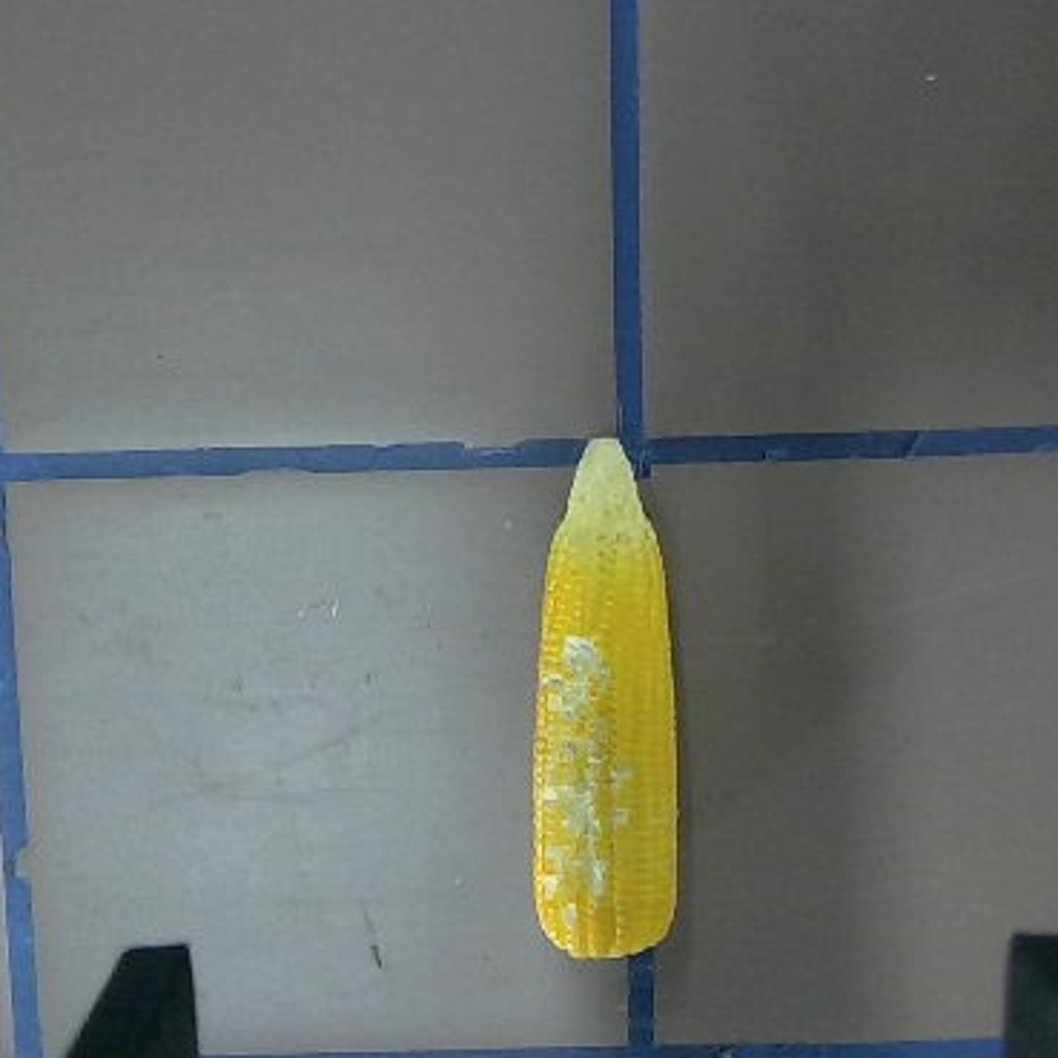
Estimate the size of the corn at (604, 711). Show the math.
Real span ~ 18.6 cm
Edge pixels: (604, 440), (604, 956)
Apparent span = 956 - 440 = 516 px
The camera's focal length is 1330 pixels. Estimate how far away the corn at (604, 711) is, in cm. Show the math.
Depth = focal length * real span / apparent span = 1330 * 18.6 / 516 = 47.9 cm
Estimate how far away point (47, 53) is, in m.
0.469
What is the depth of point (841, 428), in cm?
48.7
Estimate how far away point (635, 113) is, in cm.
47.2
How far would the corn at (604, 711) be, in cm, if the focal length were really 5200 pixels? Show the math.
Depth = focal length * real span / apparent span = 5200 * 18.6 / 516 = 187.4 cm
